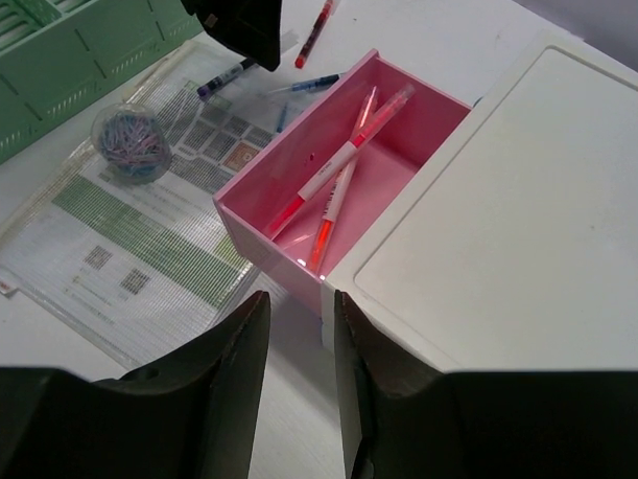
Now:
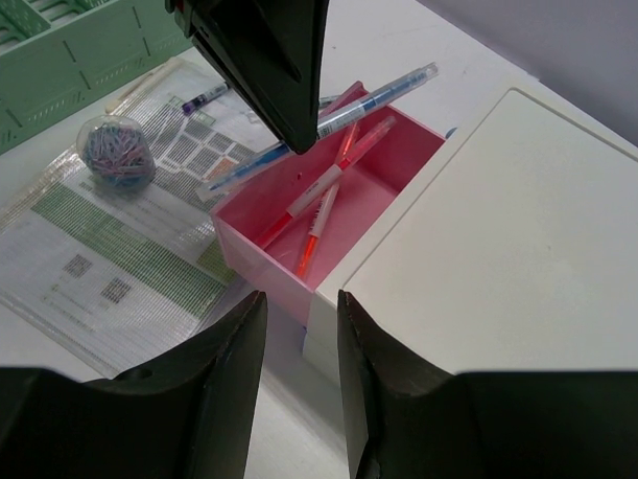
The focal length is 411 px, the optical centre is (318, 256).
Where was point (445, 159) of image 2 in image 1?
[471, 130]
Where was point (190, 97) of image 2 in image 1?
[205, 81]
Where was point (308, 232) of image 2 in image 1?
[322, 216]
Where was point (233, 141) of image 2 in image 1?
[250, 124]
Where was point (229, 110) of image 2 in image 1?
[245, 92]
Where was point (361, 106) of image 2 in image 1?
moved
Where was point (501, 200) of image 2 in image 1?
[536, 174]
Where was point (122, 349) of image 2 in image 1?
[141, 341]
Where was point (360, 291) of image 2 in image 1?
[374, 280]
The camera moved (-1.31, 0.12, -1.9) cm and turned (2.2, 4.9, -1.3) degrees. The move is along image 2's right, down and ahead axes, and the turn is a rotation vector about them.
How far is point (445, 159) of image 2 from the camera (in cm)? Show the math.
In image 1: (471, 130)
Lens distortion: small
Corrected for the turn = (471, 130) rotated by (-2.2, -4.9, 1.3) degrees = (433, 153)
Shift in x = 433 − 445 = -12 px
Pixels from centre = 433 − 318 = 115 px
Depth = (focal length × move right − pixels from centre × move ahead) ÷ shift = (411 × (-1.31) − 115 × (-1.9)) ÷ (-12) = (-538.41 − (-218.5)) ÷ (-12) = -319.91 ÷ (-12) = 26.7 cm
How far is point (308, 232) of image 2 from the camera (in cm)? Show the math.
In image 1: (322, 216)
Lens distortion: small
Corrected for the turn = (322, 216) rotated by (-2.2, -4.9, 1.3) degrees = (288, 232)
Shift in x = 288 − 308 = -20 px
Pixels from centre = 288 − 318 = -30 px
Depth = (focal length × move right − pixels from centre × move ahead) ÷ shift = (411 × (-1.31) − (-30) × (-1.9)) ÷ (-20) = (-538.41 − 57) ÷ (-20) = -595.41 ÷ (-20) = 29.8 cm
